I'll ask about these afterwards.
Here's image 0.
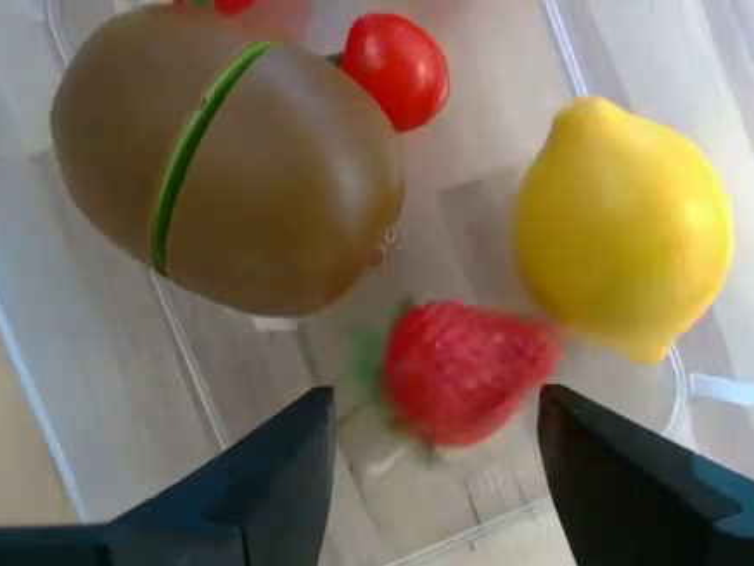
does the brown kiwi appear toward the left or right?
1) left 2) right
1) left
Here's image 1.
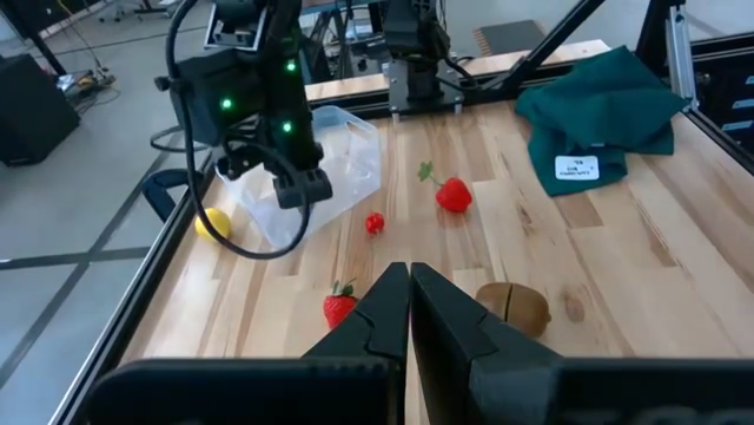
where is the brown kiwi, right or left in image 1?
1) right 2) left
1) right
